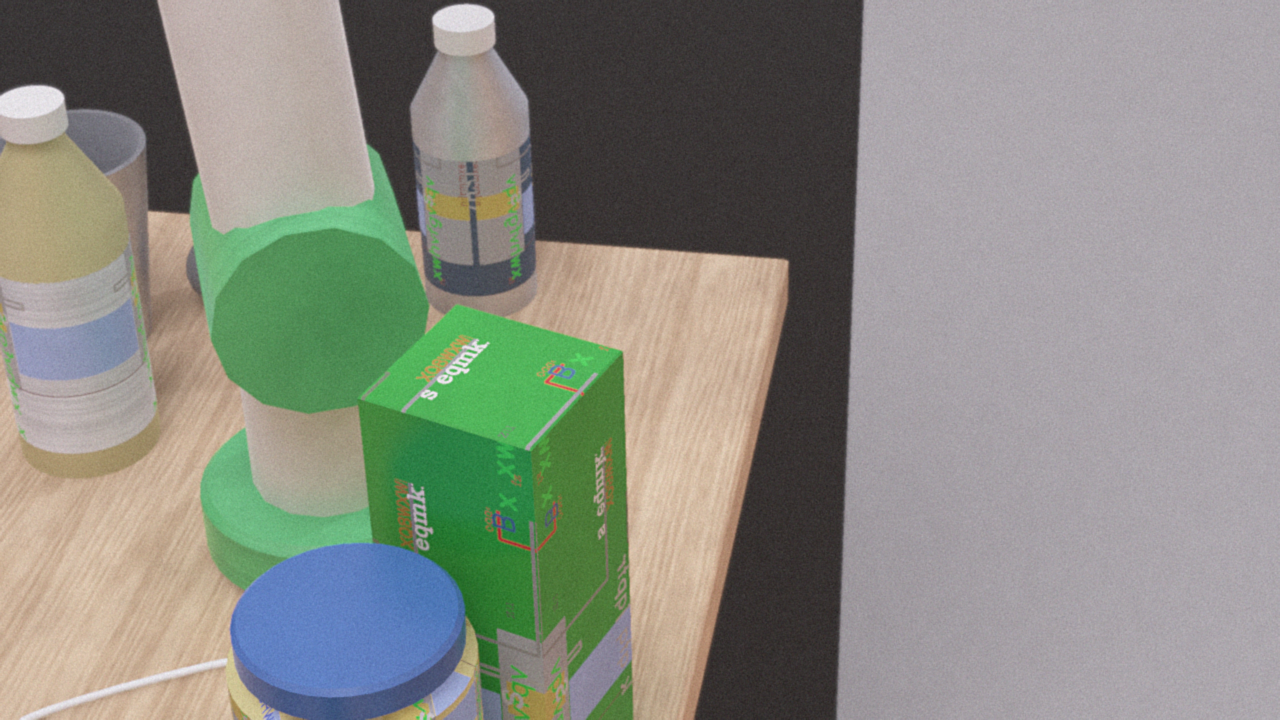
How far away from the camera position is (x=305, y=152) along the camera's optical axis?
0.942 meters

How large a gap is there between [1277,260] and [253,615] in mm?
2289

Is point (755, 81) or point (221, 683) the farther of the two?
point (755, 81)

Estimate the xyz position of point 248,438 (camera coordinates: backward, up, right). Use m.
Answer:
(-1.048, -0.035, -0.173)

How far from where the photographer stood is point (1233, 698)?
225.8 centimetres

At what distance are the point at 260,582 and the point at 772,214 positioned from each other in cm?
84.8

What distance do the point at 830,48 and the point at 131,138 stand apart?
20.72 inches

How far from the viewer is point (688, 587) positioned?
3.453ft

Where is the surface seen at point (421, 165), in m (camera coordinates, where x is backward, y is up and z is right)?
(-1.195, 0.098, -0.110)

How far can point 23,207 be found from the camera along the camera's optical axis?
1.053 meters

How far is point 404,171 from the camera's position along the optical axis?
5.423ft

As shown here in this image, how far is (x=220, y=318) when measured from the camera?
957 mm

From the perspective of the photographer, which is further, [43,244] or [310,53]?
[43,244]

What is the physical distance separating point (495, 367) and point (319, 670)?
0.412 ft

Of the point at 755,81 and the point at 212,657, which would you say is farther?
the point at 755,81

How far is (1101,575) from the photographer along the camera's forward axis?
94.94 inches

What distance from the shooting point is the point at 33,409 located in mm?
1109
